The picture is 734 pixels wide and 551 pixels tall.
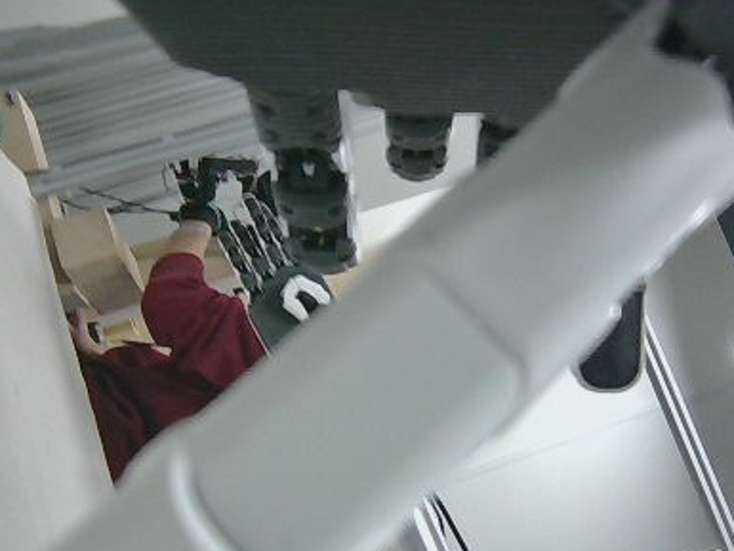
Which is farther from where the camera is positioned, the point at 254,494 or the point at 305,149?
the point at 305,149

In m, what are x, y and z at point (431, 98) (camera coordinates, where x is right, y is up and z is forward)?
(0.008, 0.021, 0.104)

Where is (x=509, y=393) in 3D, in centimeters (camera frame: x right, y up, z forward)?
(1.2, -1.0, 7.5)

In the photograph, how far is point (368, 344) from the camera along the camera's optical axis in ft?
0.240

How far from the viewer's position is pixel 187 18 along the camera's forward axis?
9.5 cm

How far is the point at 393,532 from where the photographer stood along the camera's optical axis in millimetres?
77

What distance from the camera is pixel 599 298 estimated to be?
0.077m

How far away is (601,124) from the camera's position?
77 millimetres

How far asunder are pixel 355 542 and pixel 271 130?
9.4cm

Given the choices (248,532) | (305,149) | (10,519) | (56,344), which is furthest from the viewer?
(56,344)

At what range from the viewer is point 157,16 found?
0.313 ft

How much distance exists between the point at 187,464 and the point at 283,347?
0.043 feet

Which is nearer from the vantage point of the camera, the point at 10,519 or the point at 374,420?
the point at 374,420

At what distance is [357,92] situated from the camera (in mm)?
105

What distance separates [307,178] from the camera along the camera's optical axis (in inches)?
6.96

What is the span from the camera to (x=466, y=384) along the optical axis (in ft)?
0.240

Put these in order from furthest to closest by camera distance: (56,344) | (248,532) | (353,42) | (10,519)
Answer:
(56,344), (10,519), (353,42), (248,532)

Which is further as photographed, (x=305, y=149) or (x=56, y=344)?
(x=56, y=344)

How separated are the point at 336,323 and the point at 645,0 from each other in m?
0.040

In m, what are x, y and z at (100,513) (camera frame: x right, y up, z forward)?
(-0.023, -0.021, 0.077)
